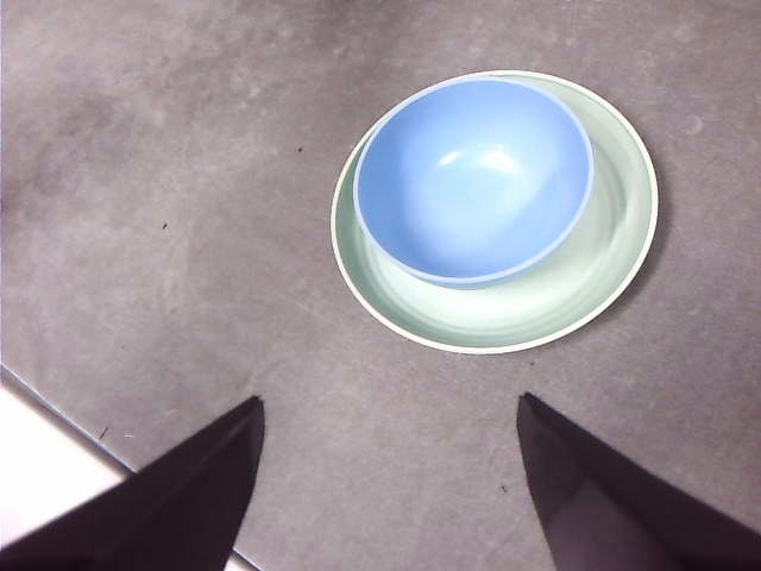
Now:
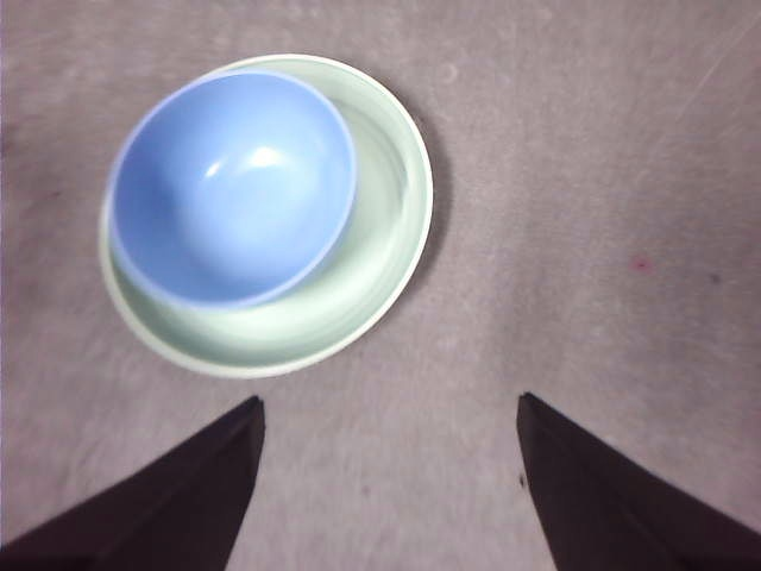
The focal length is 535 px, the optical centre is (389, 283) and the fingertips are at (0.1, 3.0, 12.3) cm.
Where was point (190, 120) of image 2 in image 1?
[439, 113]
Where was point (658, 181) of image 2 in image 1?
out of view
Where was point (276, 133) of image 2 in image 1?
[514, 140]
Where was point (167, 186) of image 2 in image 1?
[403, 164]
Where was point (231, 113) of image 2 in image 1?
[476, 114]
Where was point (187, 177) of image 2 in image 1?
[422, 162]
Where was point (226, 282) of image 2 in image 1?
[429, 260]
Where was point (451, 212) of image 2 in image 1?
[661, 258]
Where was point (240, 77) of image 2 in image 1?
[494, 83]
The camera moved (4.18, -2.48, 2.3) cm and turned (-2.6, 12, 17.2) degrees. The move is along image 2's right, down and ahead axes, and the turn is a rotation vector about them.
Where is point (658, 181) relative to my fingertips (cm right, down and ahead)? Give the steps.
In image 1: out of view, so can't triangulate
Estimated depth ≈ 31.1 cm
Right of the camera = (x - centre x) · depth / focal length = (658 - 389) · 31.1 / 535 = 15.6 cm
Down from the camera = (y - centre y) · depth / focal length = (181 - 283) · 31.1 / 535 = -5.9 cm
Offset = (right, down, depth) - fingertips = (15.6, -5.9, 31.1) - (0.1, 3.0, 12.3) = (15.5, -8.9, 18.8) cm
If I closed now, would that point be between the fingertips? no
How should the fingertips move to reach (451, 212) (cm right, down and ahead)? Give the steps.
In image 1: (661, 258)
Lens distortion: small
With the camera's turn undone = (661, 258) rotated by (2.6, -12, -17.2) degrees = (513, 179)
Disparity in x = 513 - 451 = 62 px
Pixels from centre = 513 - 389 = 124 px
Depth = (focal length · move right - pixels from centre · move ahead) / disparity = (535 · 4.18 - 124 · 2.3) / 62 = (2236.3 - 285.2) / 62 = 1951.1 / 62 = 31.5 cm
Right of the camera = (x - centre x) · depth / focal length = (451 - 389) · 31.5 / 535 = 3.7 cm
Down from the camera = (y - centre y) · depth / focal length = (212 - 283) · 31.5 / 535 = -4.2 cm
Offset = (right, down, depth) - fingertips = (3.7, -4.2, 31.5) - (0.1, 3.0, 12.3) = (3.6, -7.2, 19.2) cm
If I closed now, would that point be between the fingertips? no
